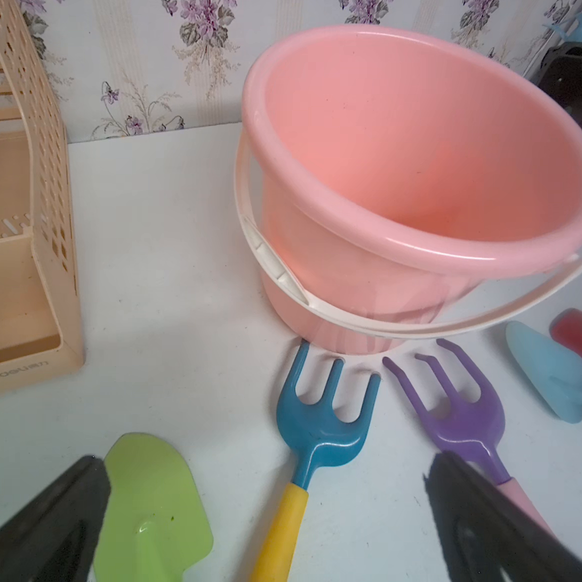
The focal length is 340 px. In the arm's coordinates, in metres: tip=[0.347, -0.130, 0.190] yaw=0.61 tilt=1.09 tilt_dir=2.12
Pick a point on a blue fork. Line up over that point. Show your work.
Blue fork: at (324, 441)
Going straight down, the gripper lands at: (241, 508)
Gap right in the image ≈ 0.059 m
Gap up in the image ≈ 0.038 m
Image right, in the arm's axes = (cos(yaw), sin(yaw)) = (cos(0.61), sin(0.61)) = (0.820, 0.573)
Image up, in the arm's axes = (-sin(yaw), cos(yaw)) = (-0.573, 0.820)
Move = gap right × image right + gap up × image up = 0.059 × (0.820, 0.573) + 0.038 × (-0.573, 0.820) = (0.027, 0.065) m
New position = tip + move = (0.347, -0.130) + (0.027, 0.065) = (0.374, -0.065) m
Length of the move = √(0.027² + 0.065²) = 0.070 m
Lined up before moving (within 0.02 m)? 0.070 ≥ 0.02, so no
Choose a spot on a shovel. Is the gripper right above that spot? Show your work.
Shovel: at (557, 370)
Going straight down, the gripper lands at: (241, 508)
Gap right in the image ≈ 0.294 m
Gap up in the image ≈ 0.102 m
Image right, in the arm's axes = (cos(yaw), sin(yaw)) = (cos(0.61), sin(0.61)) = (0.820, 0.573)
Image up, in the arm's axes = (-sin(yaw), cos(yaw)) = (-0.573, 0.820)
Move = gap right × image right + gap up × image up = 0.294 × (0.820, 0.573) + 0.102 × (-0.573, 0.820) = (0.183, 0.252) m
New position = tip + move = (0.347, -0.130) + (0.183, 0.252) = (0.530, 0.122) m
Length of the move = √(0.183² + 0.252²) = 0.311 m
Lined up (within 0.02 m)? 0.311 ≥ 0.02, so no
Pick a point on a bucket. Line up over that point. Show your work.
Bucket: at (434, 183)
Going straight down, the gripper lands at: (241, 508)
Gap right in the image ≈ 0.162 m
Gap up in the image ≈ 0.231 m
Image right, in the arm's axes = (cos(yaw), sin(yaw)) = (cos(0.61), sin(0.61)) = (0.820, 0.573)
Image up, in the arm's axes = (-sin(yaw), cos(yaw)) = (-0.573, 0.820)
Move = gap right × image right + gap up × image up = 0.162 × (0.820, 0.573) + 0.231 × (-0.573, 0.820) = (0.000, 0.282) m
New position = tip + move = (0.347, -0.130) + (0.000, 0.282) = (0.347, 0.152) m
Length of the move = √(0.000² + 0.282²) = 0.282 m
Lined up before moving (within 0.02 m)? 0.282 ≥ 0.02, so no
